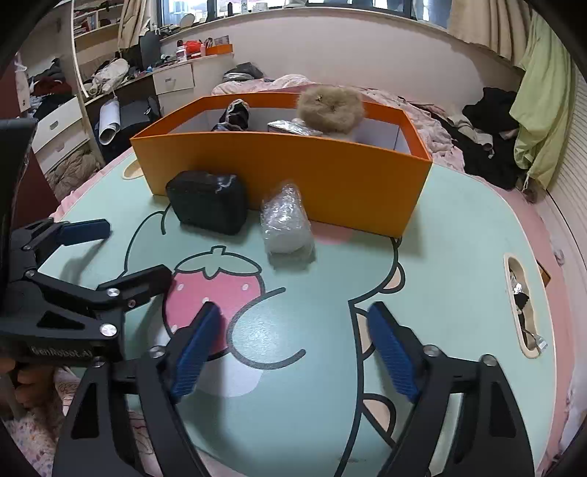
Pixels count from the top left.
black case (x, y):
(209, 207)
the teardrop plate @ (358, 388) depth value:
can't see any teardrop plate
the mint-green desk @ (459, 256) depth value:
0.154 metres
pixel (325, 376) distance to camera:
0.105 metres
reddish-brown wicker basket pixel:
not in view
